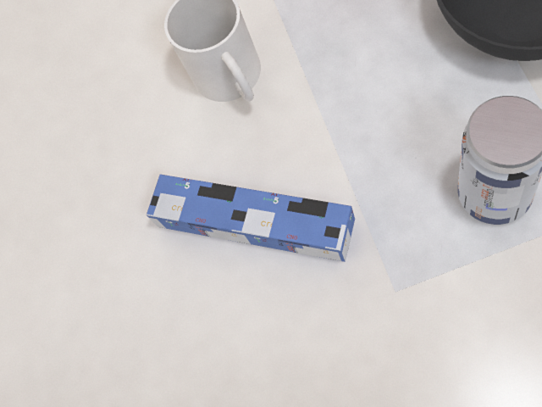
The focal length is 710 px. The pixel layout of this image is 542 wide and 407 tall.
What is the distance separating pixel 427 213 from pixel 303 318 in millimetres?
158

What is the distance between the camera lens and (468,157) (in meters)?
0.583

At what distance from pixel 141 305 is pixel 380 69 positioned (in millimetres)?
352

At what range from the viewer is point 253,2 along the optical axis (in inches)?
32.61

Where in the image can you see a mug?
(218,59)

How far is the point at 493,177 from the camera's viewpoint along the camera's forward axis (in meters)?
0.573

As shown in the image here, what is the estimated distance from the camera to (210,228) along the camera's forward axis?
69.7 centimetres

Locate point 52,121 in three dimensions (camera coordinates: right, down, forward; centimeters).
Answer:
(-25.0, -9.4, 82.2)

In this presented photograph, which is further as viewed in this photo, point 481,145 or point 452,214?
point 452,214

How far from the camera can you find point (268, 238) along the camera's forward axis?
679 mm

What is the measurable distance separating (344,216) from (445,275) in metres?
0.111

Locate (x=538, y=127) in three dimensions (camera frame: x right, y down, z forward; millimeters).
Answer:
(214, -61, 561)

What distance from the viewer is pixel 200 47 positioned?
0.798 m

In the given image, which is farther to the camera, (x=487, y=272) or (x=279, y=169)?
(x=279, y=169)

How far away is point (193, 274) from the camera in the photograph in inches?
28.18

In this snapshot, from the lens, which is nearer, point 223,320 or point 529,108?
point 529,108

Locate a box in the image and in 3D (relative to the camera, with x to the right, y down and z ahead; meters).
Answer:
(252, 217), at (-0.017, 0.014, 0.685)

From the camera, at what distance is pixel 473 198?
634mm

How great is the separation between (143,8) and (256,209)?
1.069 ft

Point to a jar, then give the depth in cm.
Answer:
[503, 158], 55.7 cm
